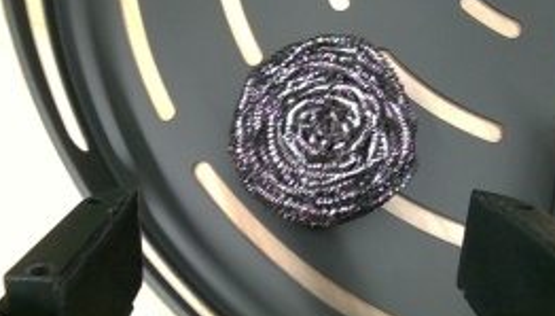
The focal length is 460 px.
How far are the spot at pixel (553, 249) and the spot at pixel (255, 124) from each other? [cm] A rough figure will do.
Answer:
~9 cm
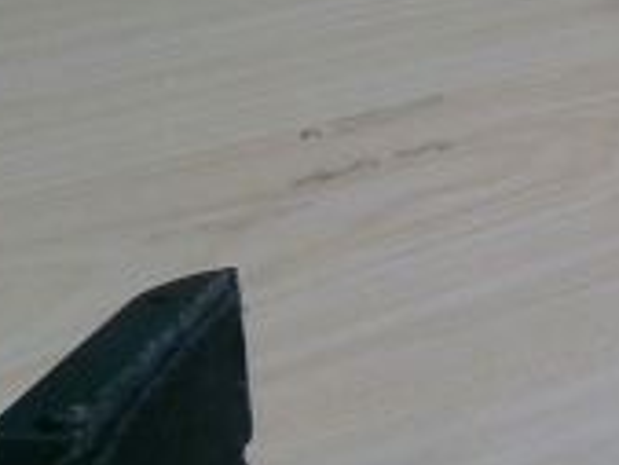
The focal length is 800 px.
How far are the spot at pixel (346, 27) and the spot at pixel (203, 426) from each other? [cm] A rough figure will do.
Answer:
~26 cm
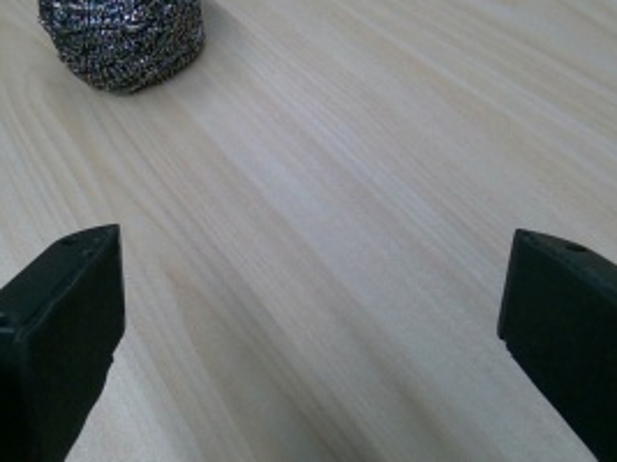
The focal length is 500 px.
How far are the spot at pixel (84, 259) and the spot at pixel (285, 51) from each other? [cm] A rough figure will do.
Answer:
~14 cm
